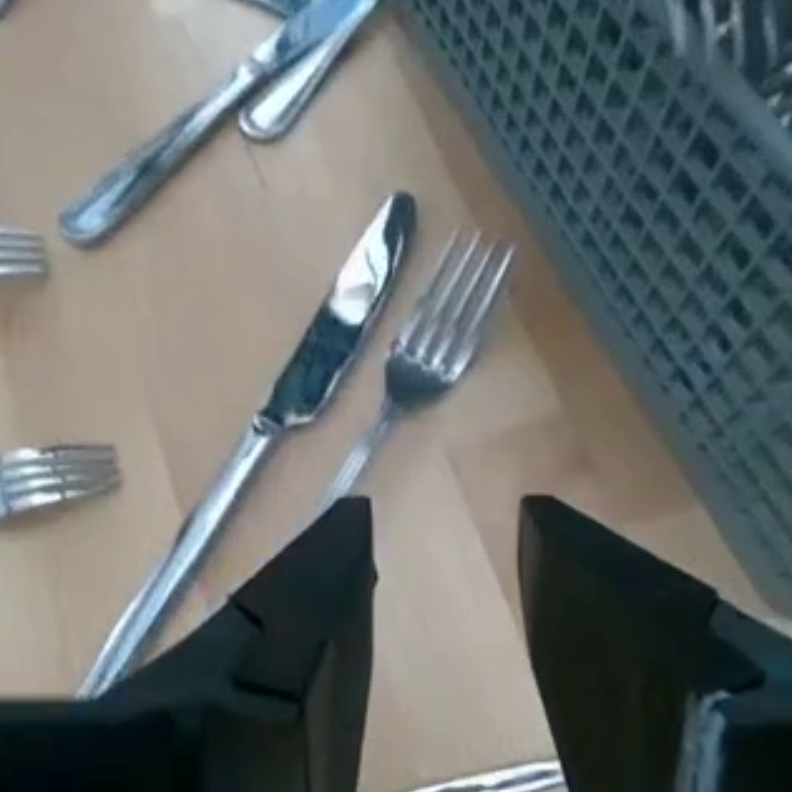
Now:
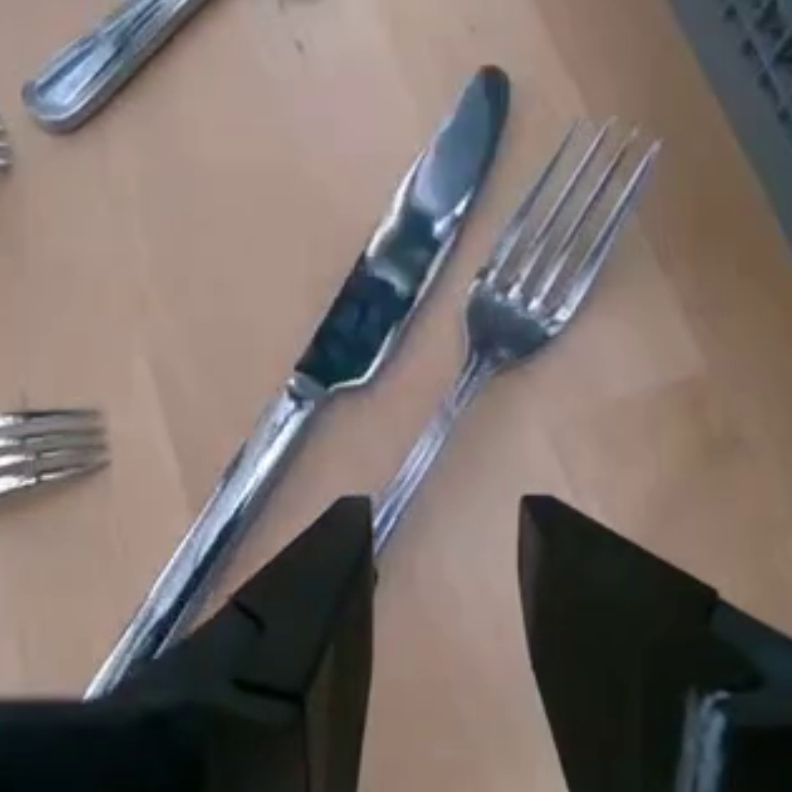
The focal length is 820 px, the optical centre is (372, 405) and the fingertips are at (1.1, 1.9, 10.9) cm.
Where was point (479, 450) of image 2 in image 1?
[395, 472]
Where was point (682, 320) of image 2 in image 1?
[544, 371]
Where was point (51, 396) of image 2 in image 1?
[78, 437]
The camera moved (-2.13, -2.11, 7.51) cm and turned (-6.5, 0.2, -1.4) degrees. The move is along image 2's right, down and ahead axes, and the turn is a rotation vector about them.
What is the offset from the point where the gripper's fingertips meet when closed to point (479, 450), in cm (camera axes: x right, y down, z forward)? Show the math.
Match in image 1: (395, 472)
Lens distortion: small
With the camera's turn undone = (395, 472) rotated by (6.5, -0.2, 1.4) degrees = (392, 379)
Disparity in x = 392 - 479 = -87 px
Pixels from centre = 392 - 372 = 20 px
Depth = (focal length * move right - pixels from centre * move ahead) / disparity = (820 * (-2.13) - 20 * 7.51) / (-87) = (-1746.6 - 150.2) / (-87) = -1896.8 / (-87) = 21.8 cm
Right of the camera = (x - centre x) * depth / focal length = (479 - 372) * 21.8 / 820 = 2.8 cm
Down from the camera = (y - centre y) * depth / focal length = (450 - 405) * 21.8 / 820 = 1.2 cm
Offset = (right, down, depth) - fingertips = (2.8, 1.2, 21.8) - (1.1, 1.9, 10.9) = (1.7, -0.7, 10.9) cm
Would closing now pinch that exact spot? no
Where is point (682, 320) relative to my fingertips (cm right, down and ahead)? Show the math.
Match in image 1: (544, 371)
Lens distortion: small
With the camera's turn undone = (544, 371) rotated by (6.5, -0.2, 1.4) degrees = (545, 281)
Disparity in x = 545 - 682 = -137 px
Pixels from centre = 545 - 372 = 173 px
Depth = (focal length * move right - pixels from centre * move ahead) / disparity = (820 * (-2.13) - 173 * 7.51) / (-137) = (-1746.6 - 1299.23) / (-137) = -3045.83 / (-137) = 22.2 cm
Right of the camera = (x - centre x) * depth / focal length = (682 - 372) * 22.2 / 820 = 8.4 cm
Down from the camera = (y - centre y) * depth / focal length = (320 - 405) * 22.2 / 820 = -2.3 cm
Offset = (right, down, depth) - fingertips = (8.4, -2.3, 22.2) - (1.1, 1.9, 10.9) = (7.3, -4.2, 11.3) cm
Would closing now pinch that exact spot? no
